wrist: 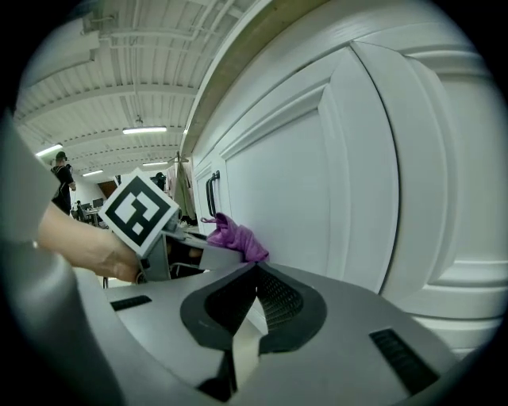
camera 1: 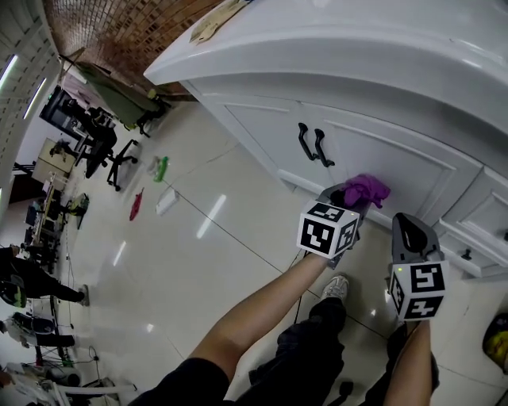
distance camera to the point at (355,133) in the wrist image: 6 cm
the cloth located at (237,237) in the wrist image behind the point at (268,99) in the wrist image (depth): 5 cm
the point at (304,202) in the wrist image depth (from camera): 11 cm
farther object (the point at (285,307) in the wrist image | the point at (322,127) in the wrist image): The point at (322,127) in the wrist image
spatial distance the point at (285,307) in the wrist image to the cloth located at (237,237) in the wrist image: 12 cm
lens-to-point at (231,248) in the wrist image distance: 16 cm
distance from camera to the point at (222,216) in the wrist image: 18 cm
